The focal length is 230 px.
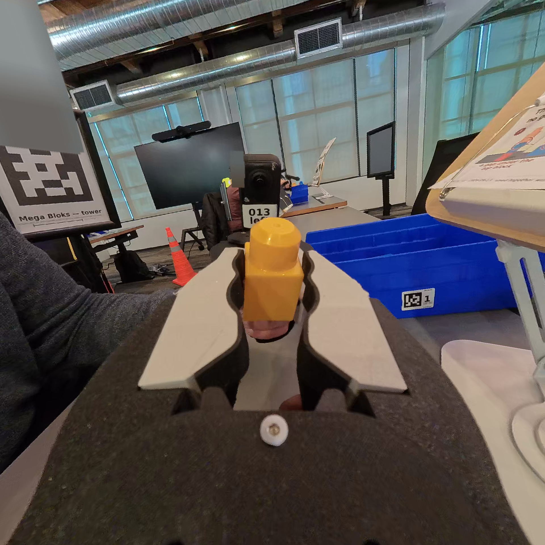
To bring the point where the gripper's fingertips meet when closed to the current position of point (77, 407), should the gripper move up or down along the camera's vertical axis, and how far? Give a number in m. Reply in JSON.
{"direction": "down", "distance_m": 0.044}

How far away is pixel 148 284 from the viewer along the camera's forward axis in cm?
317.4

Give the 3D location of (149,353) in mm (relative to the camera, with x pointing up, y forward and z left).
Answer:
(-25, 69, 37)

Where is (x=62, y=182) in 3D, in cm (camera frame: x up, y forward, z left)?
(23.6, 59.9, 55.0)

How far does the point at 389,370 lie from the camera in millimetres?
66

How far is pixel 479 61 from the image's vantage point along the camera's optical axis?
148.44 inches

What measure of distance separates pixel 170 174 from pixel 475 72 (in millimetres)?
5348

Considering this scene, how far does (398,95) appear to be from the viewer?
13.552ft

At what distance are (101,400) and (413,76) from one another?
18.577 feet

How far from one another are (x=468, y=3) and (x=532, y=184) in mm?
4875

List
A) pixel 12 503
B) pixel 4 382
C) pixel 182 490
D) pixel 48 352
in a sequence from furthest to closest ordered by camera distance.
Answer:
pixel 48 352, pixel 4 382, pixel 12 503, pixel 182 490

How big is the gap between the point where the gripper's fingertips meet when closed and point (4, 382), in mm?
369

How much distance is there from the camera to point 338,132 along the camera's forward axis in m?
4.543

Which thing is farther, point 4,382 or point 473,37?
point 473,37

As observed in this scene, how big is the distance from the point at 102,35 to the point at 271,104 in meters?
2.723

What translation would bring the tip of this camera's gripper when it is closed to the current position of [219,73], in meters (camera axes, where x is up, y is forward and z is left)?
(3.230, 3.589, 0.865)

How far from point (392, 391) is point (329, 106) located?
17.975 feet

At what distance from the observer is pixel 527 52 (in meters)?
3.647

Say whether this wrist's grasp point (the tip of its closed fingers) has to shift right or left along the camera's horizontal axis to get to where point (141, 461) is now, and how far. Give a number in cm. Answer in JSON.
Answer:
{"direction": "left", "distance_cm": 2.6}

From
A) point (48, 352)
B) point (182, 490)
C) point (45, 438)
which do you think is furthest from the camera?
point (48, 352)

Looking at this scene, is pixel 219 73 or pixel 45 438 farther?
pixel 219 73

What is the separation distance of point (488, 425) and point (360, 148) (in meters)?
5.404

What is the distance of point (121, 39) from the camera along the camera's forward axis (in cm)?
256.1

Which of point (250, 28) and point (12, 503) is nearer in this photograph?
point (12, 503)

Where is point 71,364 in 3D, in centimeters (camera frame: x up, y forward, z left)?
(-14.2, 35.4, 31.1)

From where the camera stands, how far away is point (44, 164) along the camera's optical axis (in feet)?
1.862

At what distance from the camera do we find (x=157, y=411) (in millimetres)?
55
